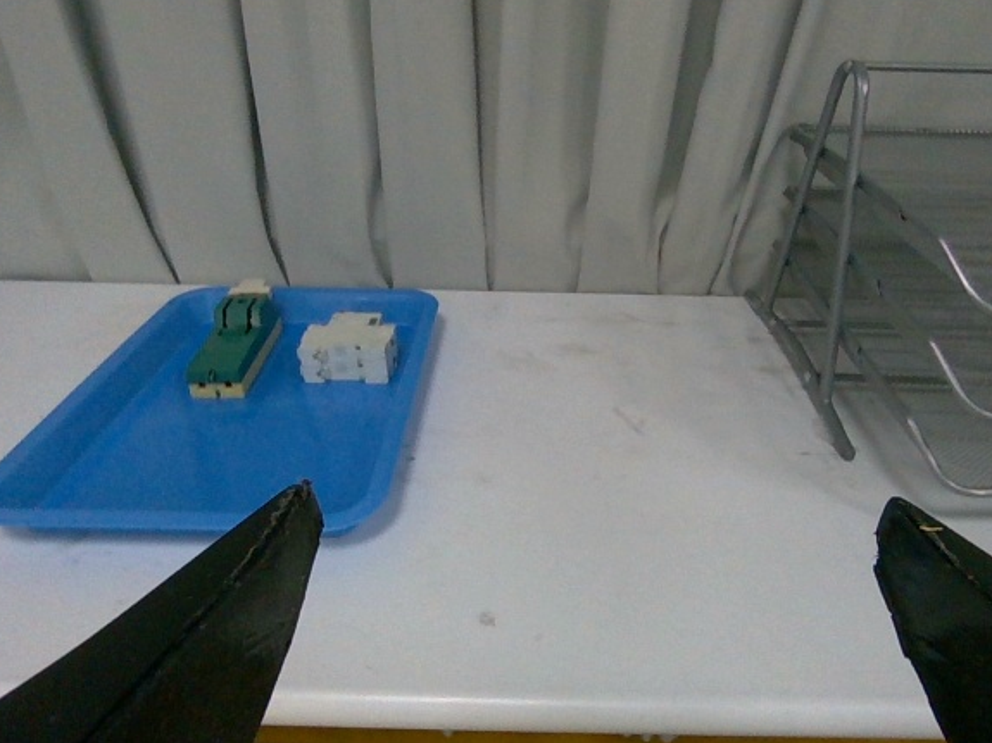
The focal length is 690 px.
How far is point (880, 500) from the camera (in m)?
0.480
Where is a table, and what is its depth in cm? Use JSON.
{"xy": [630, 493], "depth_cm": 48.4}
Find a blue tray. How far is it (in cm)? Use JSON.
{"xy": [149, 459], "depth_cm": 50.9}
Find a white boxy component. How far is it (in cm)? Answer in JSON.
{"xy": [349, 349], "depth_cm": 58.9}
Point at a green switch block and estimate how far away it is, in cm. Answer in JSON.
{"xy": [235, 345], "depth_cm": 60.2}
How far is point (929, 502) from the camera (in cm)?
47.9
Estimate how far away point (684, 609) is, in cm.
40.0
